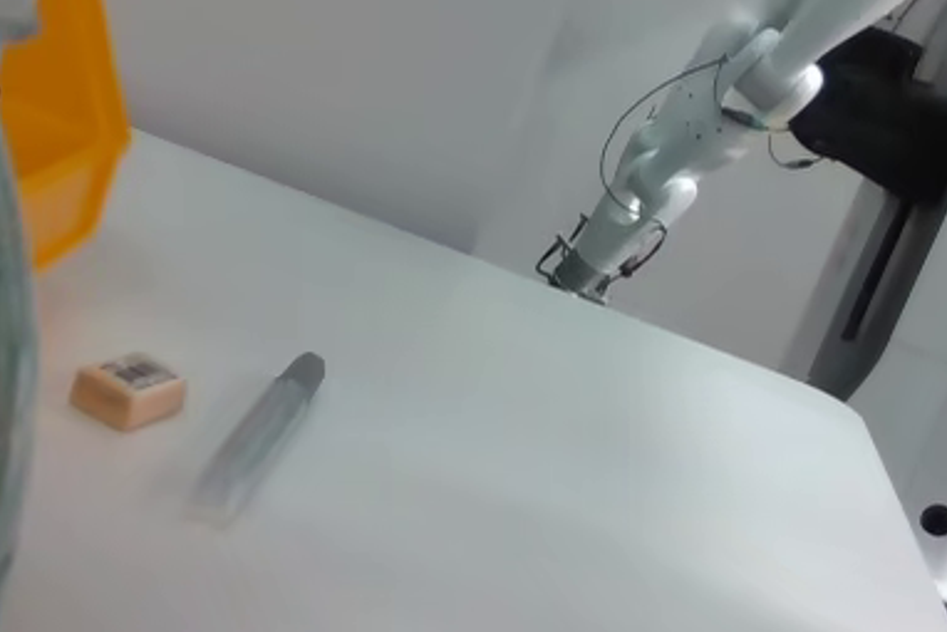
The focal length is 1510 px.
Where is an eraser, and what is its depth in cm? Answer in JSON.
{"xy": [132, 390], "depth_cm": 44.9}
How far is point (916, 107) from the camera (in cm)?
191.8
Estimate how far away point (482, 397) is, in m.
0.581
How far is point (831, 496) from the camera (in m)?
0.605
